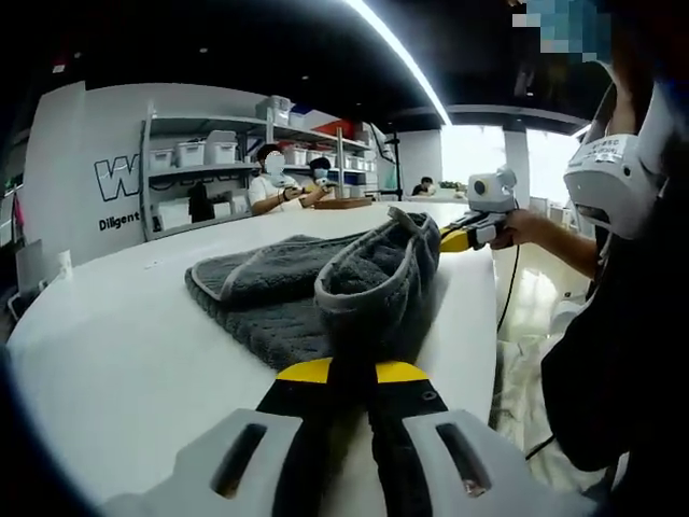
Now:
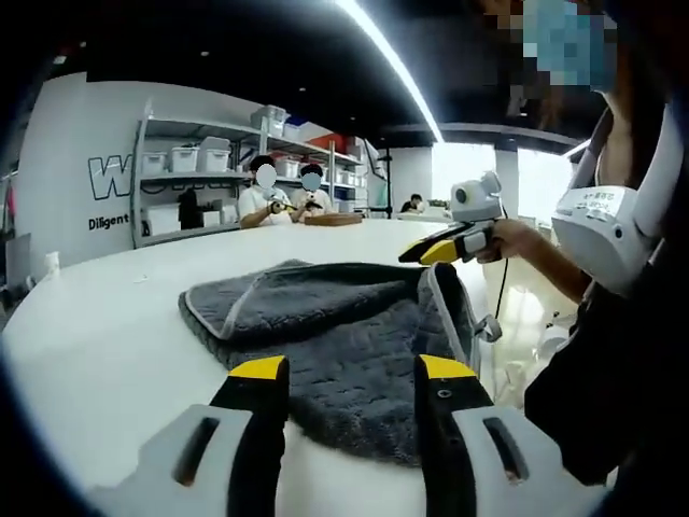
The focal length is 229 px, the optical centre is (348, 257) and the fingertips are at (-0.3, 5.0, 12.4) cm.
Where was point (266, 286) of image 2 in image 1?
[270, 256]
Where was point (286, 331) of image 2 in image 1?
[284, 289]
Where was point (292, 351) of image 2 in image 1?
[288, 309]
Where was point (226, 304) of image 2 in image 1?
[230, 274]
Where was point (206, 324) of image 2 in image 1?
[208, 291]
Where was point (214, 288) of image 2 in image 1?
[220, 262]
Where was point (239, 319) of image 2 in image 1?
[238, 280]
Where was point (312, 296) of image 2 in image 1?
[313, 260]
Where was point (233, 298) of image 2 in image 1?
[236, 266]
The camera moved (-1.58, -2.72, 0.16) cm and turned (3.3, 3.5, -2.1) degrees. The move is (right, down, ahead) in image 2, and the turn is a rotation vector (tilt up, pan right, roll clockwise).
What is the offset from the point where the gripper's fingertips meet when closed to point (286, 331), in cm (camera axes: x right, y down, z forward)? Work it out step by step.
Match in image 1: (284, 289)
Lens distortion: too large to triangulate
Depth ≈ 19.2 cm
Right of the camera ≈ -5.5 cm
Down from the camera ≈ 6.6 cm
From the fingertips = (right, down, depth) - fingertips = (-5.5, 6.6, 19.2) - (-0.3, 5.0, 12.4) = (-5.2, 1.6, 6.8) cm
Would closing now pinch that exact spot? no
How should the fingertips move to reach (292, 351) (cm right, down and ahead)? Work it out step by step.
Match in image 1: (288, 309)
Lens distortion: too large to triangulate
Depth ≈ 17.8 cm
Right of the camera ≈ -4.8 cm
Down from the camera ≈ 7.9 cm
From the fingertips = (right, down, depth) - fingertips = (-4.8, 7.9, 17.8) - (-0.3, 5.0, 12.4) = (-4.5, 2.9, 5.4) cm
Would closing now pinch that exact spot? no
